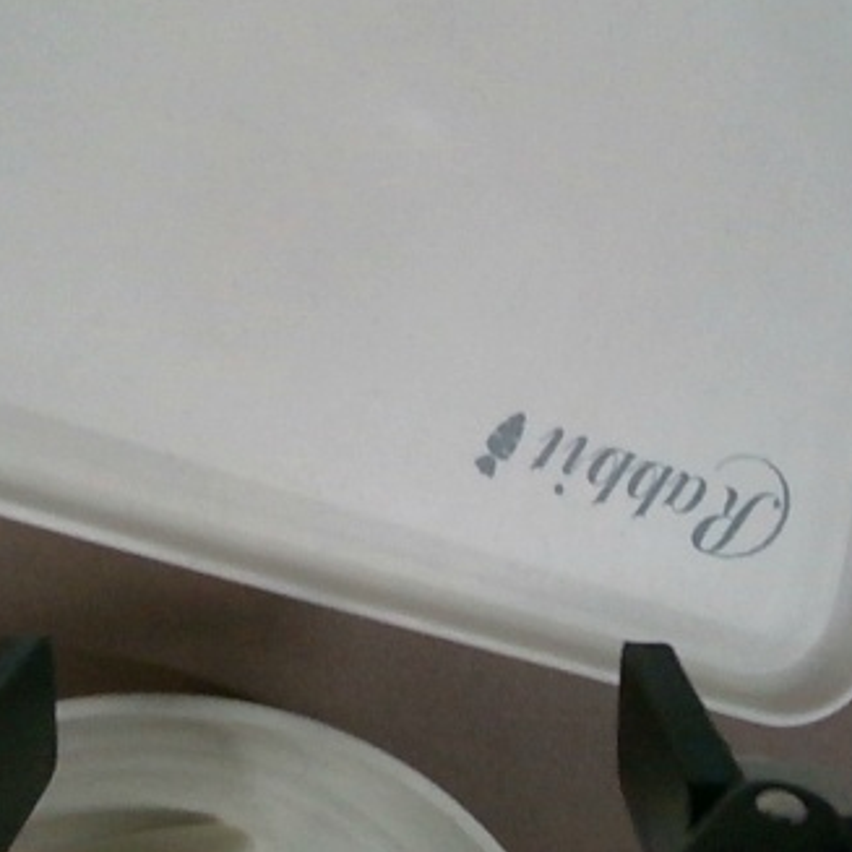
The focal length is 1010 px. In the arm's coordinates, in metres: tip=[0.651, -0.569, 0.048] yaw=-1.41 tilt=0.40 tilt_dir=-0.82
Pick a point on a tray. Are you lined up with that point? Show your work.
Tray: at (334, 149)
Spot straight below the gripper: (270, 651)
Gap right in the image: about 0.015 m
Gap up in the image: about 0.109 m
Image right, in the arm's axes = (cos(yaw), sin(yaw)) = (cos(-1.41), sin(-1.41)) = (0.160, -0.987)
Image up, in the arm's axes = (-sin(yaw), cos(yaw)) = (0.987, 0.160)
Move = gap right * image right + gap up * image up = 0.015 * (0.160, -0.987) + 0.109 * (0.987, 0.160) = (0.110, 0.003) m
Target = tip + move = (0.651, -0.569) + (0.110, 0.003) = (0.761, -0.566) m
Distance to move = sqrt(0.110^2 + 0.003^2) = 0.110 m
Lined up (within 0.02 m)? 0.110 >= 0.02, so no
